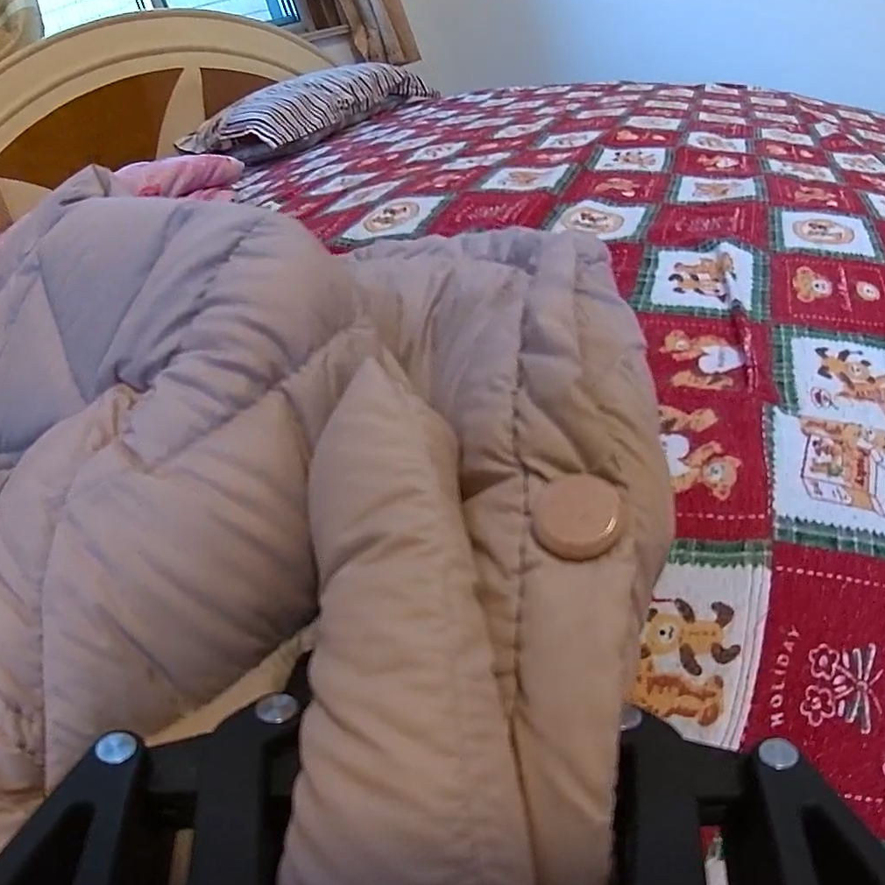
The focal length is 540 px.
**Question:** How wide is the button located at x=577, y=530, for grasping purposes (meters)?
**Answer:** 0.015

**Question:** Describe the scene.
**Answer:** A black gripper is at the bottom of the view, with a puffy beige quilted item between its two sides. Behind it is a bed covered in a red, white and green patchwork pattern with cartoon animals. A striped pillow lies near a curved cream and brown headboard, with a window and curtain beyond it.

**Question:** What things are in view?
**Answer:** A puffy beige quilted item with a round button, a bed with a red patchwork-patterned cover, a striped pillow, some pink fabric, a curved headboard, a curtain, a window and black gripper parts.

